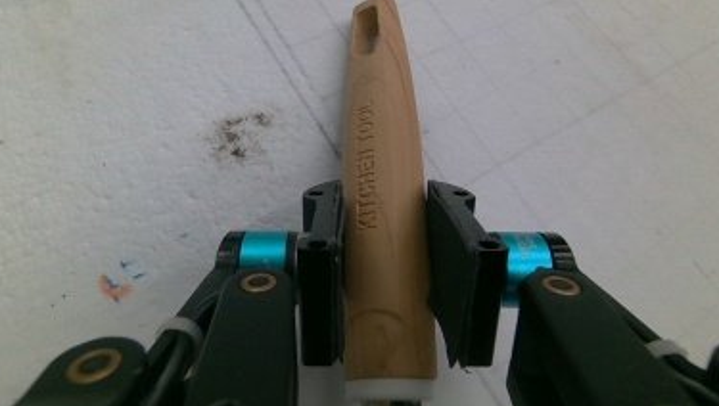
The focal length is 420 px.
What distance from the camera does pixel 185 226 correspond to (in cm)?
11.7

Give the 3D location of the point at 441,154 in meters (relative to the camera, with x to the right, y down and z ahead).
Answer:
(0.027, -0.016, 0.139)

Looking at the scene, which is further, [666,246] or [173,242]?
[666,246]

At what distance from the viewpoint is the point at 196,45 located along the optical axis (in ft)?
0.456

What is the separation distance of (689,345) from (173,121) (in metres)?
0.173

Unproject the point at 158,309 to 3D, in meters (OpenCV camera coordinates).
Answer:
(-0.054, 0.028, 0.109)

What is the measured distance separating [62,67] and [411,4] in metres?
0.124

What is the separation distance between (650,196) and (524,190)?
4.7 cm

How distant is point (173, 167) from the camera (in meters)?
0.123

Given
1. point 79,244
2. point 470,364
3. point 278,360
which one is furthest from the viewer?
point 79,244

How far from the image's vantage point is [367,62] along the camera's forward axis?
0.117 m

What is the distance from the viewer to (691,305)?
13.5cm

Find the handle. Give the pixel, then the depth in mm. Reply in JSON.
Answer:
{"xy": [384, 205], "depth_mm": 93}

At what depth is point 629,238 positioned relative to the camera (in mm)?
140

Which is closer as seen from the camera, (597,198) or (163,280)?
(163,280)

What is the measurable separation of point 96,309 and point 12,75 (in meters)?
0.081

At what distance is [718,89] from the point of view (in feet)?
0.561

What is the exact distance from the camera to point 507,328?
0.339 feet
